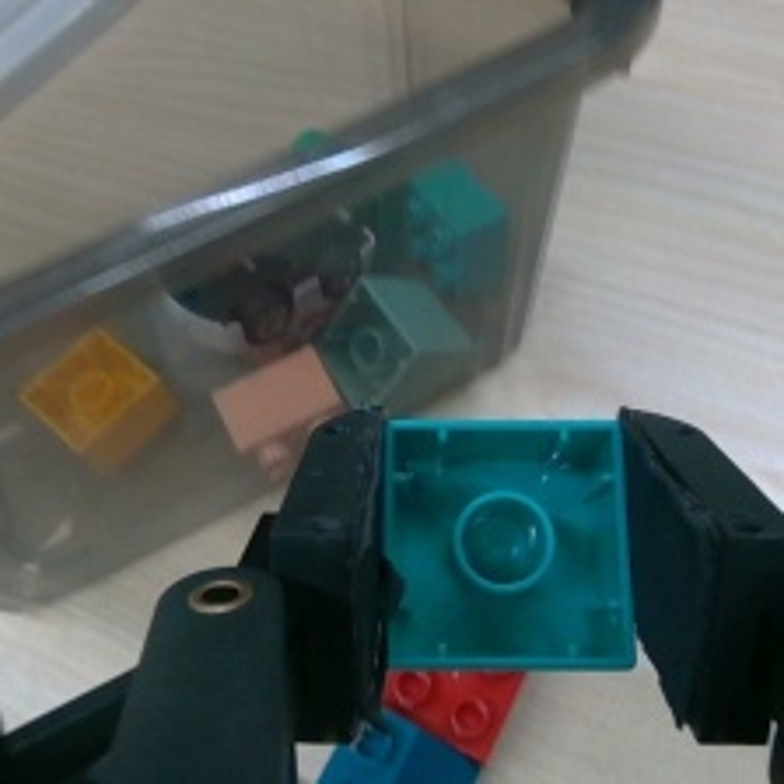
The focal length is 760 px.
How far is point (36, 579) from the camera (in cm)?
20.7
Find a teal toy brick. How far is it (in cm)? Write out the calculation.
Location: (393, 344)
Opposite edges: (332, 379), (446, 310)
Span in pixels = √((446 - 332)² + (379 - 310)²) = 133 px
True span ≈ 3.5 cm
Distance from the camera = focal length · true span / span in pixels = 760 · 3.5 / 133 = 20.0 cm
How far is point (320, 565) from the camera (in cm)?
7.3
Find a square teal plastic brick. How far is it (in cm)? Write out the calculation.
Location: (505, 523)
Opposite edges: (511, 421), (511, 666)
Span in pixels = 666 - 421 = 245 px
True span ≈ 3.0 cm
Distance from the camera = focal length · true span / span in pixels = 760 · 3.0 / 245 = 9.3 cm
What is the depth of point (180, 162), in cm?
30.9
